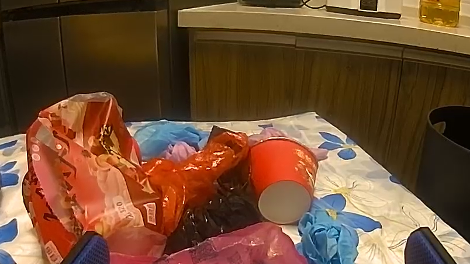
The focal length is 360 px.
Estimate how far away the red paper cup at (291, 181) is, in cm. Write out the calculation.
Real span ≈ 6.2 cm
Opposite edges: (251, 181), (314, 181)
Span in pixels = 314 − 251 = 63 px
Distance from the camera = focal length × real span ÷ span in pixels = 360 × 6.2 ÷ 63 = 35.4 cm
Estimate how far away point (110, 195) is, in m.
0.249
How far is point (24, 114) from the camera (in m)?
1.169
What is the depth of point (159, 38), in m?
0.942
